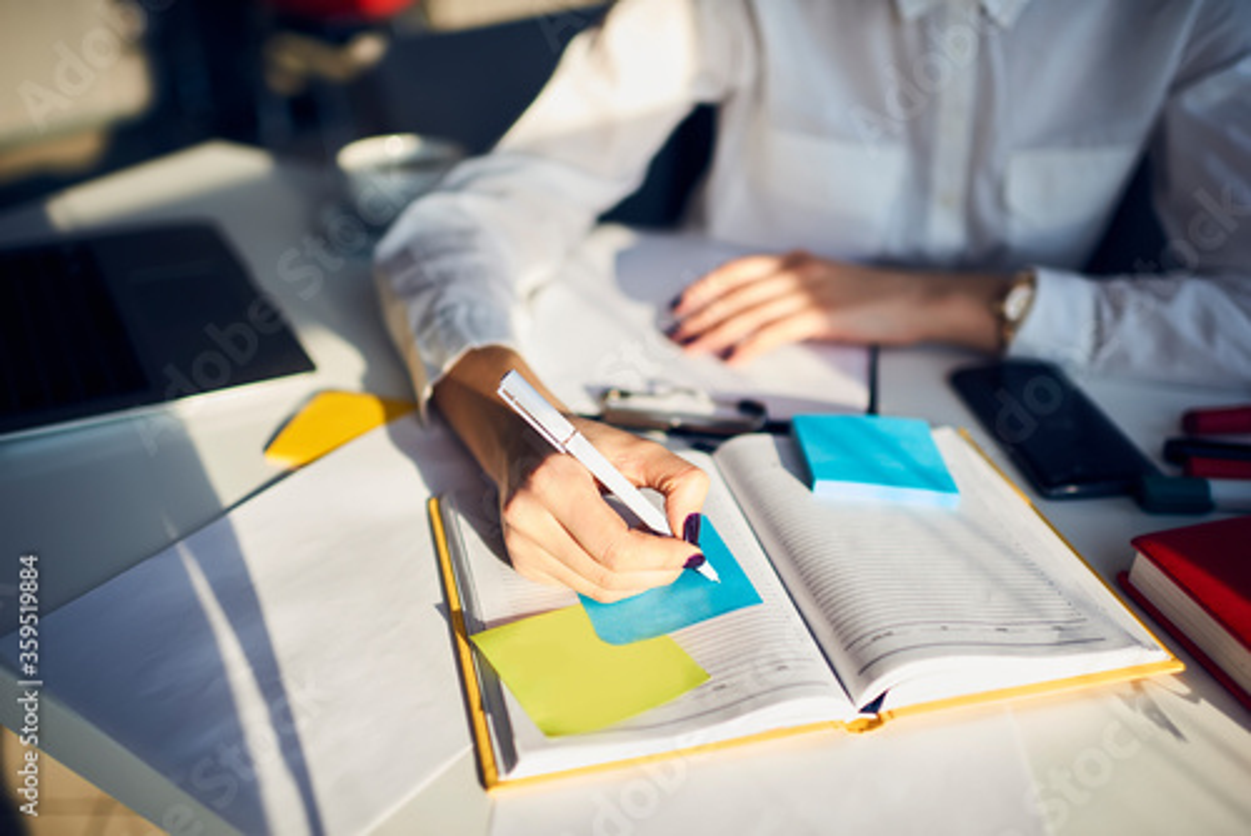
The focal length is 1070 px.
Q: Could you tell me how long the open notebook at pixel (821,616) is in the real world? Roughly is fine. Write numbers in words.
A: twenty-nine centimetres
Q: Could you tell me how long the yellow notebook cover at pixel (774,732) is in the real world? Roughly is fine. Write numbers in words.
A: twenty-eight centimetres
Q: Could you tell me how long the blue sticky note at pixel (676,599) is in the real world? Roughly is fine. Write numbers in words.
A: seven centimetres
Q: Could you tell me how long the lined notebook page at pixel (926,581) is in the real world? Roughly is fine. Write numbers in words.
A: twenty-two centimetres
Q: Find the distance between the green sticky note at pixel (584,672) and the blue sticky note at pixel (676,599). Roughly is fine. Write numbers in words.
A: six centimetres
